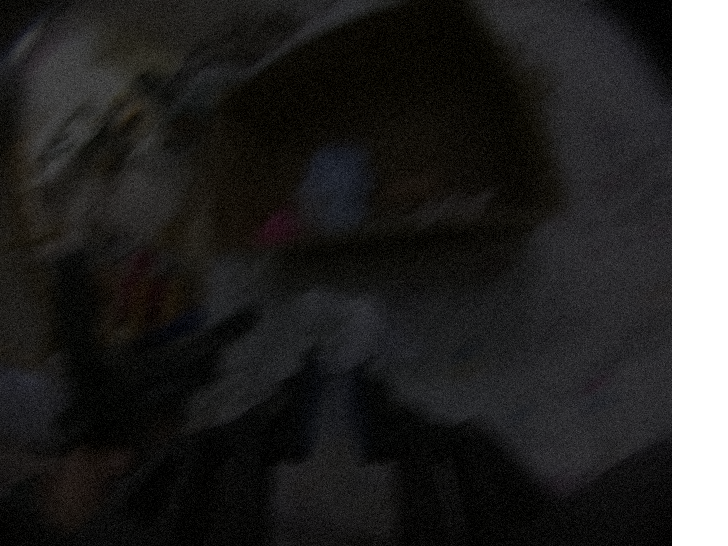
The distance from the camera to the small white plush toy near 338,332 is 11.5 cm.
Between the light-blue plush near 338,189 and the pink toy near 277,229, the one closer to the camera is the light-blue plush.
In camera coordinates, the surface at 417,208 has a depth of 21.4 cm.
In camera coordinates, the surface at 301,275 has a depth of 27.4 cm.
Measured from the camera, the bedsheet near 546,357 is 12.3 cm away.
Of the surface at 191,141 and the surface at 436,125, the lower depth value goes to the surface at 436,125.
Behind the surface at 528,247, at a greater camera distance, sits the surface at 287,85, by 4.6 cm.
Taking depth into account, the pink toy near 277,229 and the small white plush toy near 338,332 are 18.2 cm apart.
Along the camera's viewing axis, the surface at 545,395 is 11.5 cm out.
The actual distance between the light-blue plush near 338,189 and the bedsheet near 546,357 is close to 19.7 cm.
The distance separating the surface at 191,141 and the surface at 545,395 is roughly 99.6 cm.
